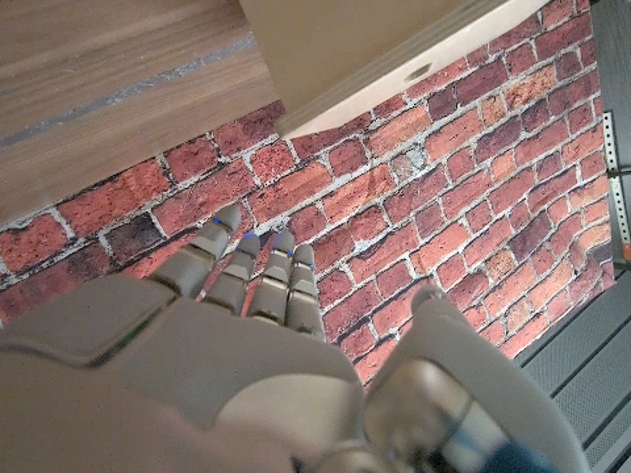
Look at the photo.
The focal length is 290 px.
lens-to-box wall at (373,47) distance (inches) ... 7
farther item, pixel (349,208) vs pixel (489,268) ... pixel (489,268)
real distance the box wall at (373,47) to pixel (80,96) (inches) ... 9
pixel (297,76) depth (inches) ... 8
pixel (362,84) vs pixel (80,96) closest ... pixel (362,84)
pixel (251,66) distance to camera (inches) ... 14
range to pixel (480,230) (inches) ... 32
